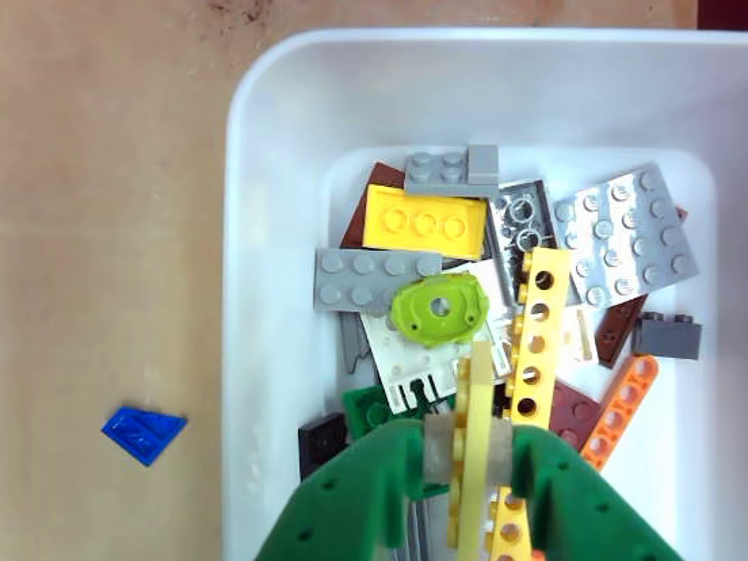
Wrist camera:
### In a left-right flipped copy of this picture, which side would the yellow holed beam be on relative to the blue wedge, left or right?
Left

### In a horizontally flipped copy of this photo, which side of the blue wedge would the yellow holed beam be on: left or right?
Left

